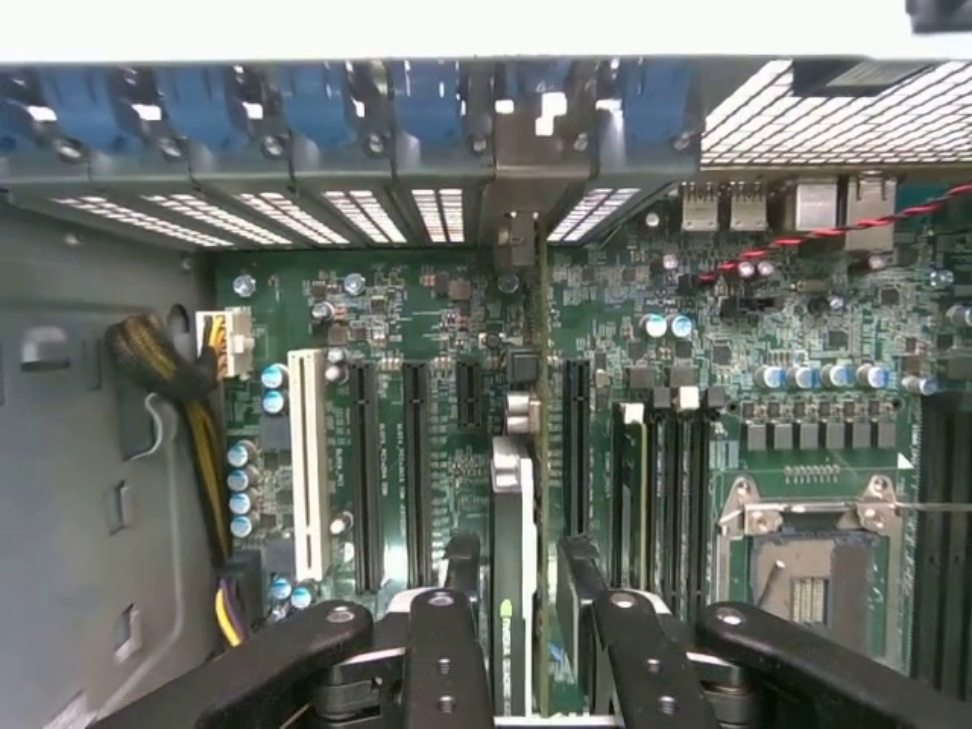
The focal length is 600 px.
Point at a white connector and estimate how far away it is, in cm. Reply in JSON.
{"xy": [306, 363], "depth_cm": 21.7}
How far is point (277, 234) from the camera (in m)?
0.190
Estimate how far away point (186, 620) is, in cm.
21.1
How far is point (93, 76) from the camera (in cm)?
10.3
